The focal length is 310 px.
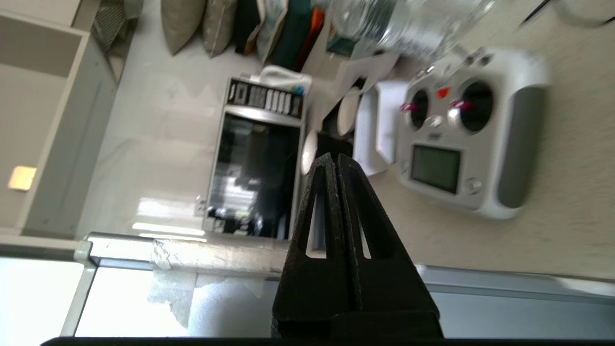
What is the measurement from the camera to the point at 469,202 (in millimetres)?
293

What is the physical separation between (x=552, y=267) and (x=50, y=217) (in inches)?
46.07

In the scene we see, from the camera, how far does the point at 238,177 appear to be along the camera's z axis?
3.063 feet

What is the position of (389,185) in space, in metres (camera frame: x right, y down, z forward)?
(0.134, 0.020, 0.521)

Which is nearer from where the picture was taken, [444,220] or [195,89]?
[444,220]

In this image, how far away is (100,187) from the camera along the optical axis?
45.43 inches

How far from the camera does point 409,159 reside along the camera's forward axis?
1.299 ft

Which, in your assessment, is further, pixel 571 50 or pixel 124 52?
pixel 124 52

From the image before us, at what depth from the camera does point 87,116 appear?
103.5 cm

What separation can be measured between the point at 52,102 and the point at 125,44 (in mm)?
347

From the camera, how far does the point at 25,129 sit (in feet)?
3.558

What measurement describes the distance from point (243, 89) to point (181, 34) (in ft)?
1.735

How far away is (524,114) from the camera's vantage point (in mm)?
267

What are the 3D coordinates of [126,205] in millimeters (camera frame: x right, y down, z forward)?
(-688, 124, 1169)

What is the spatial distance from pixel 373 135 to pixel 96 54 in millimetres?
995

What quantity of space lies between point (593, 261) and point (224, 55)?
1.473 m

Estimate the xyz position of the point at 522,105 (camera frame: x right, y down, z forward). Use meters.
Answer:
(0.184, -0.058, 0.266)

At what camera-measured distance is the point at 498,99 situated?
273 mm

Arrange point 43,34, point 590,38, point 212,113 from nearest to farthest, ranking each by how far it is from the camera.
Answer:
point 590,38 < point 43,34 < point 212,113

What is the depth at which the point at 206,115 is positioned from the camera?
52.91 inches

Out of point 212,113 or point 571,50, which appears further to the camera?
point 212,113

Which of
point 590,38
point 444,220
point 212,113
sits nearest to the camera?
point 590,38

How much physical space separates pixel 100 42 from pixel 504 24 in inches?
46.41
